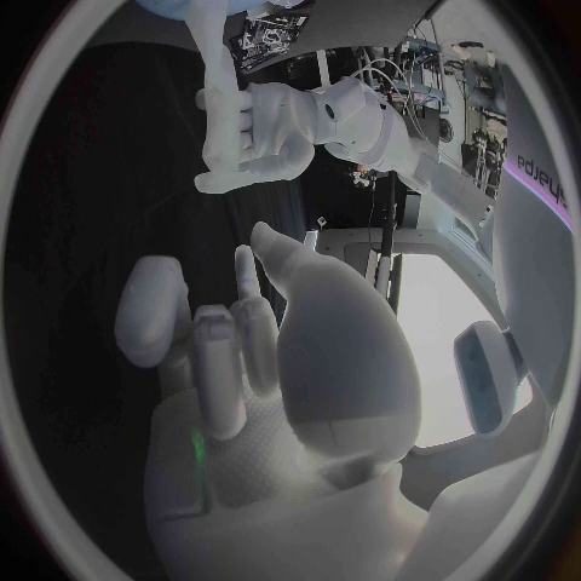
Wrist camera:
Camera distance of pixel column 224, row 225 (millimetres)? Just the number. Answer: 837
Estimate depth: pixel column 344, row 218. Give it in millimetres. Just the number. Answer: 2864
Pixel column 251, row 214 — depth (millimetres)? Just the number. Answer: 1088
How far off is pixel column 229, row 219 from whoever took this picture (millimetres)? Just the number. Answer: 869
